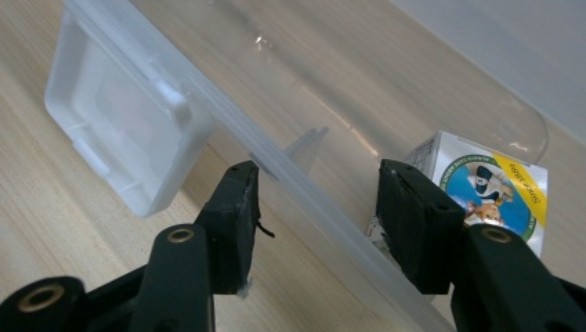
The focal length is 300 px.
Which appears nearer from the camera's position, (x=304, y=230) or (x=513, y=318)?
(x=513, y=318)

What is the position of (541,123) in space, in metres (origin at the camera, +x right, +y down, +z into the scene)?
(0.169, -0.028, 0.202)

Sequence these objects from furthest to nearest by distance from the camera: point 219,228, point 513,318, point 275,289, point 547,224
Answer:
point 547,224 > point 275,289 > point 219,228 > point 513,318

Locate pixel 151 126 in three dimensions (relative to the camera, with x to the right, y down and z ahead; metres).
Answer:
(-0.048, -0.013, 0.102)

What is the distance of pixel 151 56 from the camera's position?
0.267 feet

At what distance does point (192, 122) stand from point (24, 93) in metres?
0.170

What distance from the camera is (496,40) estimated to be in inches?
8.70

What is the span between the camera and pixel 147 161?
110 mm

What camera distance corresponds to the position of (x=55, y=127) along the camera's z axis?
178mm

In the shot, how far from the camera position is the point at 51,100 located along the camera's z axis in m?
0.121

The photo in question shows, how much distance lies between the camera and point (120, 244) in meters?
0.161

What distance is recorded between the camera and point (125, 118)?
0.361 feet

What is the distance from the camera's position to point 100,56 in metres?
0.105

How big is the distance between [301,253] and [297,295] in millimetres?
21

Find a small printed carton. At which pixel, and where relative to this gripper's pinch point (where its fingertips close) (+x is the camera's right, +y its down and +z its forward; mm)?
(485, 187), offset (63, 2, -1)

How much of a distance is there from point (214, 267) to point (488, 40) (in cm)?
25.0

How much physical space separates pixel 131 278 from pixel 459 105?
21.2 centimetres

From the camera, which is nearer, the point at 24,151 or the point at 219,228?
the point at 219,228
